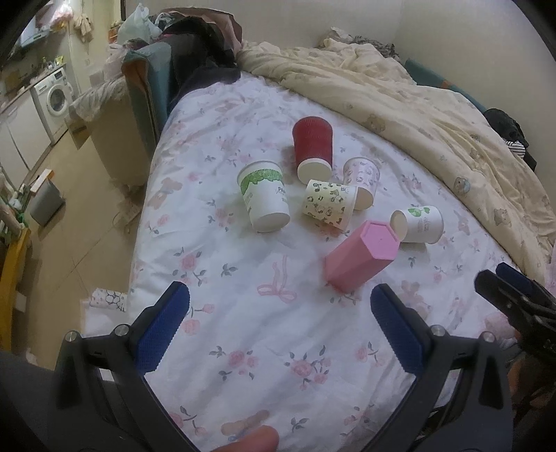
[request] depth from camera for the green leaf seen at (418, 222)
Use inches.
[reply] Around 11.4 in.
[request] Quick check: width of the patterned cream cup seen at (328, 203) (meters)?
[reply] Around 0.071 m.
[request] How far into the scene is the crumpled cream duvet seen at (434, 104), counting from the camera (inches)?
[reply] Around 25.2 in.
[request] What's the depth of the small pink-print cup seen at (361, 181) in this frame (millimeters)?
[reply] Around 318 mm.
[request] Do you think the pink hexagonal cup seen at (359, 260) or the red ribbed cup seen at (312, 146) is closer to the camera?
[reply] The pink hexagonal cup.
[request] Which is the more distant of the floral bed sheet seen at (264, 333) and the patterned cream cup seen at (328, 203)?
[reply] The patterned cream cup.
